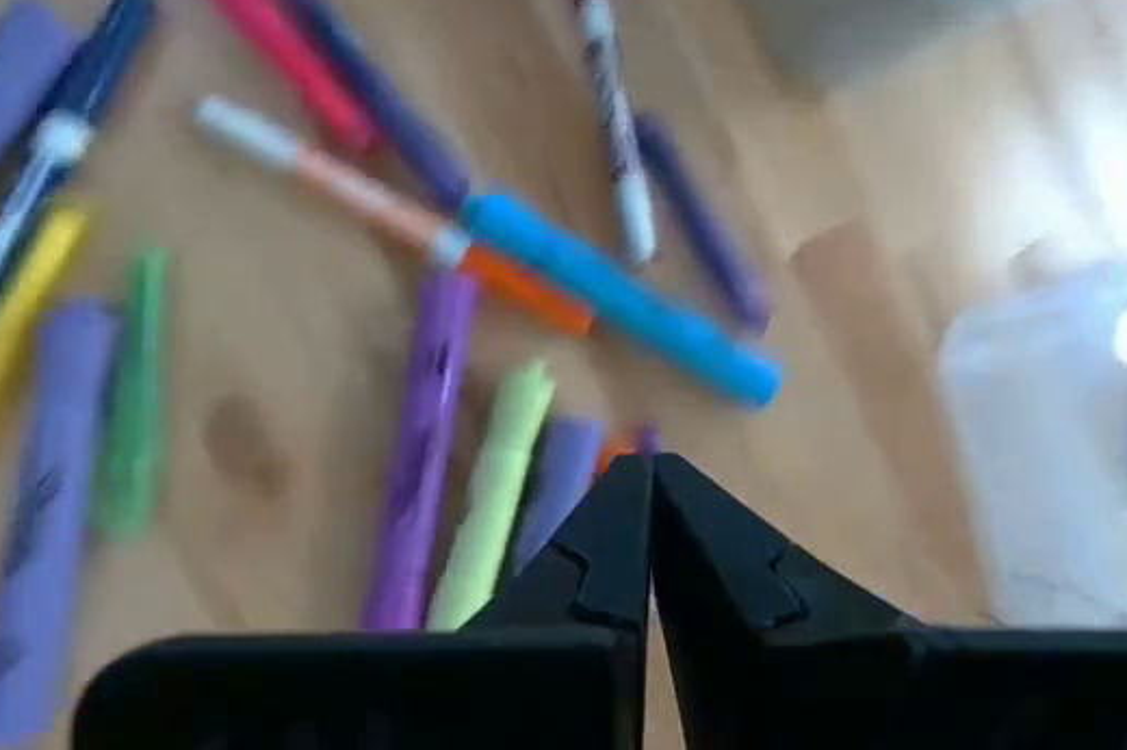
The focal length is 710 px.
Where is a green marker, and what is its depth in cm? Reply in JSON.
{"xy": [133, 456], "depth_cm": 20.2}
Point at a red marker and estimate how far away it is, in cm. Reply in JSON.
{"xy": [321, 89], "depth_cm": 21.6}
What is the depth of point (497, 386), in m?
0.23
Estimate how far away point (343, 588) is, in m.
0.22
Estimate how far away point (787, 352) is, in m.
0.26
